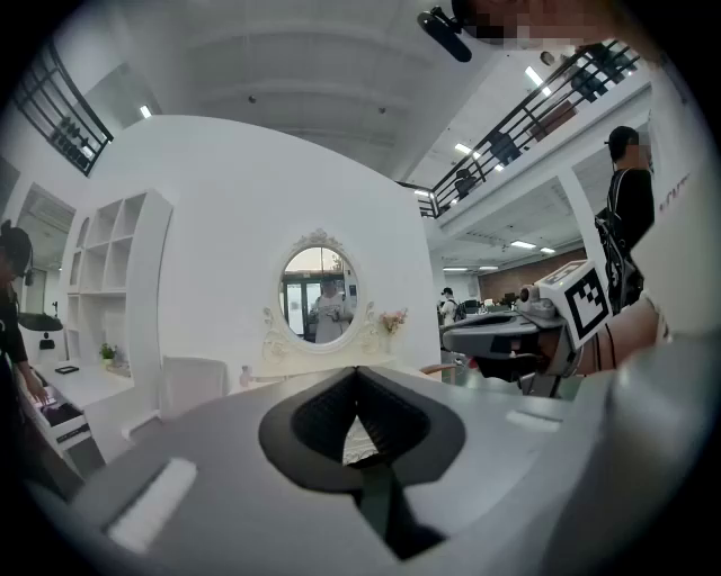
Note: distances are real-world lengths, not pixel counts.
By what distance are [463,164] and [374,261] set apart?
135.52 inches

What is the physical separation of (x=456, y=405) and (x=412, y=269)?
1.193 meters

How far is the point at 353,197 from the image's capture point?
1185mm

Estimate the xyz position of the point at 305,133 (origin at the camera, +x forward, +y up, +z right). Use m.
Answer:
(2.836, 3.262, -1.111)

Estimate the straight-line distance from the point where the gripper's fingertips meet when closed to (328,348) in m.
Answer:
0.878

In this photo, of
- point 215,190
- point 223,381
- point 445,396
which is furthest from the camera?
point 215,190

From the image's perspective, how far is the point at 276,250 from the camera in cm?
97.4

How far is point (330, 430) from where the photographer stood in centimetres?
7.5

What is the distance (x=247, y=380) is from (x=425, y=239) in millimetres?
1520

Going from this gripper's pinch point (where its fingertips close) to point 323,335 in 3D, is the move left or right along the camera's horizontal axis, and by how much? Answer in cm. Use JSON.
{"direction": "left", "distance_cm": 20.7}

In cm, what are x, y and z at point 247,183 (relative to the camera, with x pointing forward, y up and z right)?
(99.6, 73.5, -79.8)

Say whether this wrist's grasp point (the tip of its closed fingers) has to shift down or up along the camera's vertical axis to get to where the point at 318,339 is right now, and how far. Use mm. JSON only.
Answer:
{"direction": "down", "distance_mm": 260}

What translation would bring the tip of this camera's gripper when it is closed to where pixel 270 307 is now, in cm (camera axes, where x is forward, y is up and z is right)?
(75.4, -6.8, -48.0)

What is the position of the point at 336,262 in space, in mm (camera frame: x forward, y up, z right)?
(1067, 145, -137)

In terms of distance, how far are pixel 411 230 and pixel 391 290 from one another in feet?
1.747

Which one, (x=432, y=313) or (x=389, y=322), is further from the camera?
(x=432, y=313)

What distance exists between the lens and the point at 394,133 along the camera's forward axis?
283.9cm

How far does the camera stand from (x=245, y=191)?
38.69 inches

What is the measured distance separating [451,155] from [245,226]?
166.82 inches

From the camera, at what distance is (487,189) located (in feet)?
7.244

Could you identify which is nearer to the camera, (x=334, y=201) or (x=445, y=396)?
(x=445, y=396)

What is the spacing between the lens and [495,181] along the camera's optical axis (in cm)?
203.0

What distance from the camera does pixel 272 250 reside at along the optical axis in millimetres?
967

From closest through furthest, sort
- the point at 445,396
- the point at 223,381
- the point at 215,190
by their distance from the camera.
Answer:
the point at 445,396 < the point at 223,381 < the point at 215,190

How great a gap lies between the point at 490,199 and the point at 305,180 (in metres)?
2.918

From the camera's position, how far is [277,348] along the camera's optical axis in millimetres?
836

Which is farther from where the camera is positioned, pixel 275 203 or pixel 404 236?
pixel 404 236
